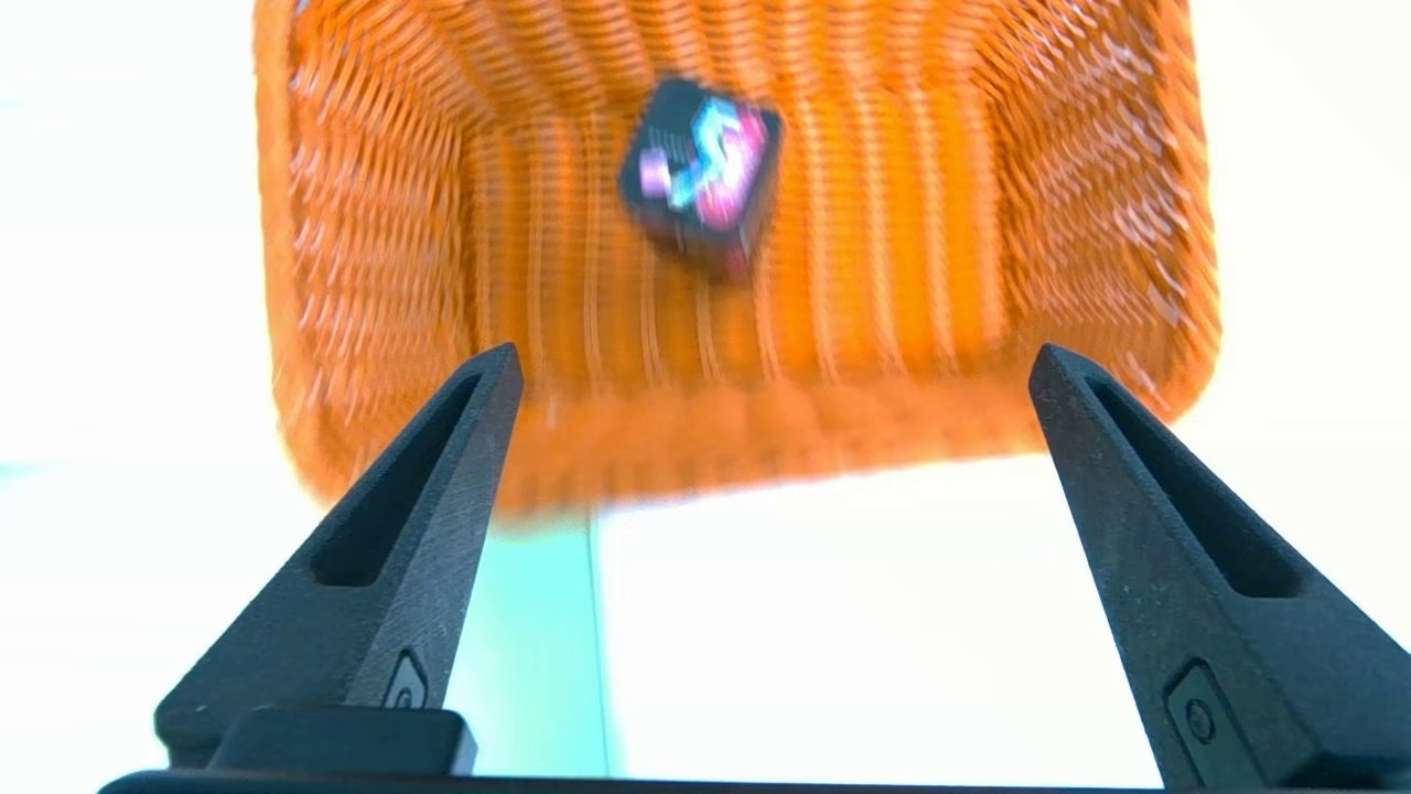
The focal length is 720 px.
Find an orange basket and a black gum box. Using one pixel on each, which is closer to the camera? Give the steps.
Orange basket: at (992, 224), depth ≈ 30.1 cm
Black gum box: at (698, 183), depth ≈ 25.4 cm
Comparison: 25.4 < 30.1
Closer to the camera: black gum box
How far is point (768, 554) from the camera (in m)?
0.304
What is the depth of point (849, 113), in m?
0.309
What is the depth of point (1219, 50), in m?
0.305
